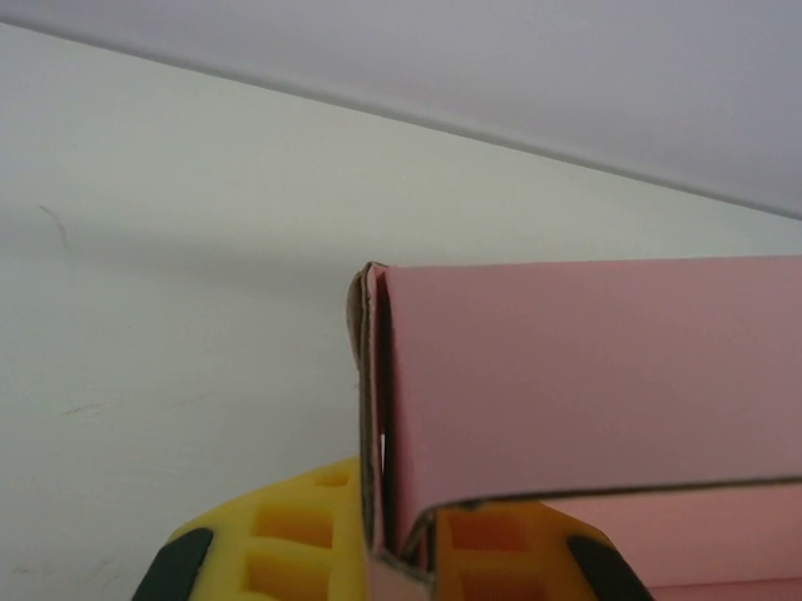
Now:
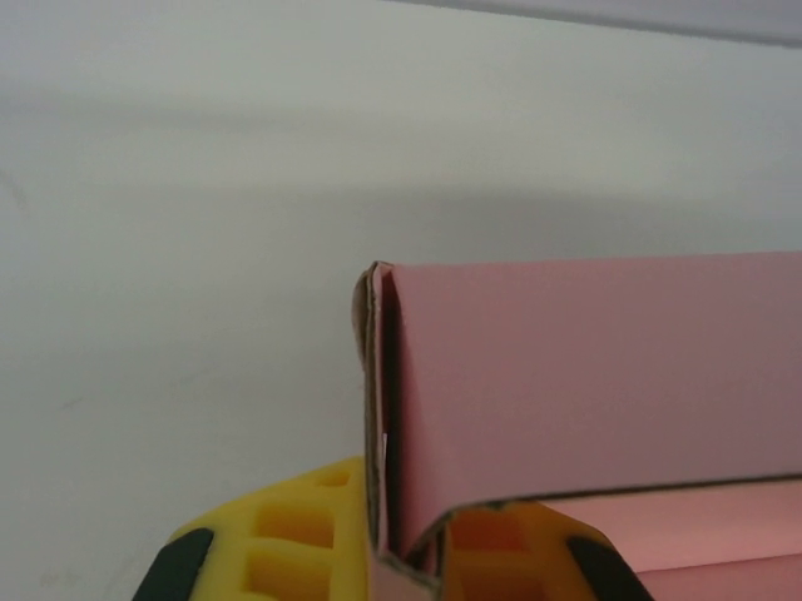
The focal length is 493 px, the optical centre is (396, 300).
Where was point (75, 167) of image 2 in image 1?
[110, 212]
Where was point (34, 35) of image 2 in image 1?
[93, 107]
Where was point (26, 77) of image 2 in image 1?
[81, 137]
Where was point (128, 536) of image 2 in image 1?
[107, 533]
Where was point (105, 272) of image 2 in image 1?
[123, 300]
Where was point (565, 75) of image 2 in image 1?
[531, 193]
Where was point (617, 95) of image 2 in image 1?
[572, 214]
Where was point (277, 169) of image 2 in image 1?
[283, 236]
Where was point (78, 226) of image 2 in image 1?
[105, 259]
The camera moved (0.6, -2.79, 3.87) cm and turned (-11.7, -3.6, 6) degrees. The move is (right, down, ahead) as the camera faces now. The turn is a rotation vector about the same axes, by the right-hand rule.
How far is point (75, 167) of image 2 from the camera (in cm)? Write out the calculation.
Match in image 1: (110, 212)
Lens distortion: small
Corrected for the turn = (110, 212) rotated by (11.7, 3.6, -6) degrees = (124, 138)
Disparity in x = 124 - 75 = 49 px
Pixels from centre = 124 - 396 = -272 px
Depth = (focal length × move right - pixels from centre × move ahead) / disparity = (493 × 0.6 - (-272) × 3.87) / 49 = (295.8 - (-1052.64)) / 49 = 1348.44 / 49 = 27.5 cm
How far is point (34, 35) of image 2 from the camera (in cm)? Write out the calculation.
Match in image 1: (93, 107)
Lens distortion: small
Corrected for the turn = (93, 107) rotated by (11.7, 3.6, -6) degrees = (82, 25)
Disparity in x = 82 - 34 = 48 px
Pixels from centre = 82 - 396 = -314 px
Depth = (focal length × move right - pixels from centre × move ahead) / disparity = (493 × 0.6 - (-314) × 3.87) / 48 = (295.8 - (-1215.18)) / 48 = 1510.98 / 48 = 31.5 cm
